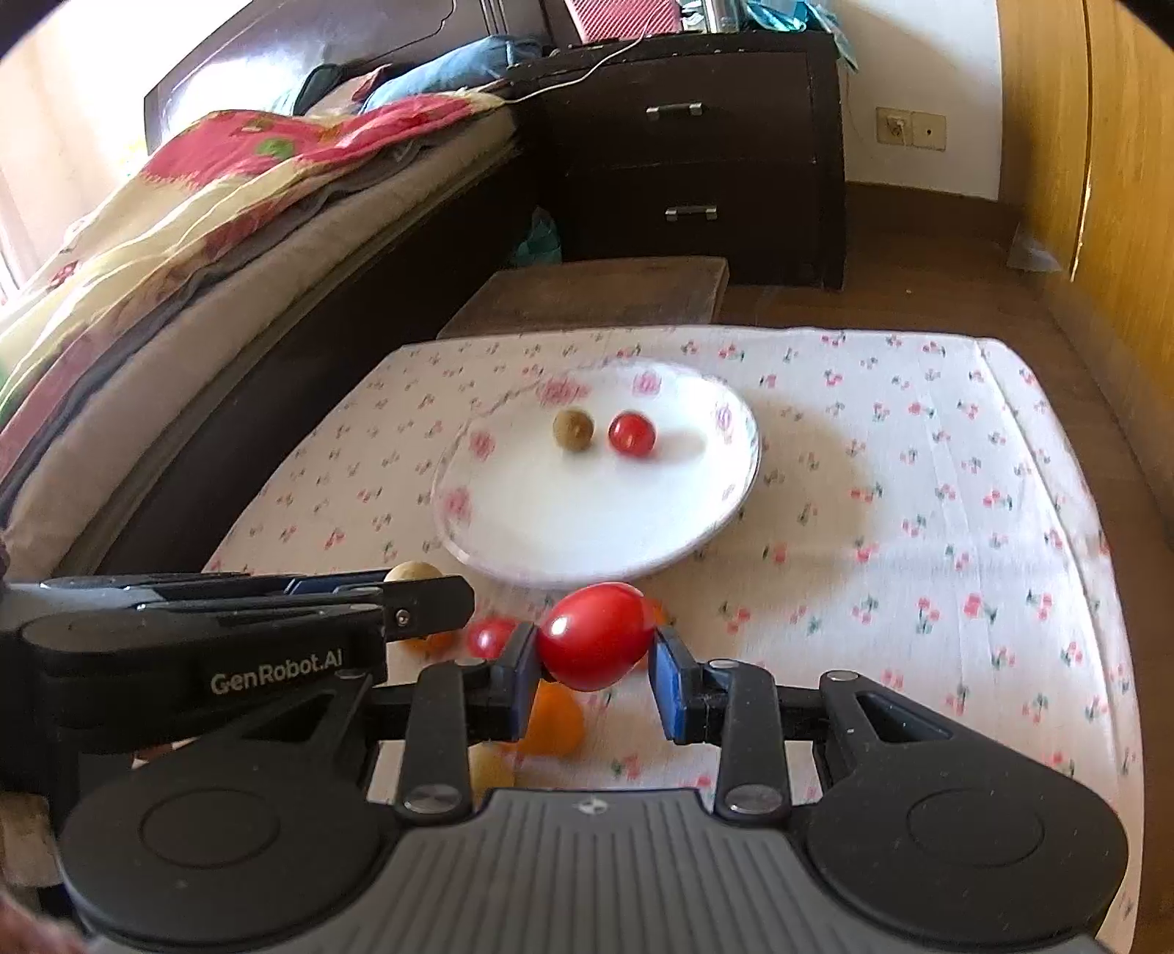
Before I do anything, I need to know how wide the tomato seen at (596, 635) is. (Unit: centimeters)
I'd put it at 3.2 centimeters.
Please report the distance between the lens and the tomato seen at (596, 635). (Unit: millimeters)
Somewhere near 134 millimeters.
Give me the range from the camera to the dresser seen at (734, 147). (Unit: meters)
0.756 meters or so.
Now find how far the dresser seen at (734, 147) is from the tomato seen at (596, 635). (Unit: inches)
It comes to 36.6 inches.
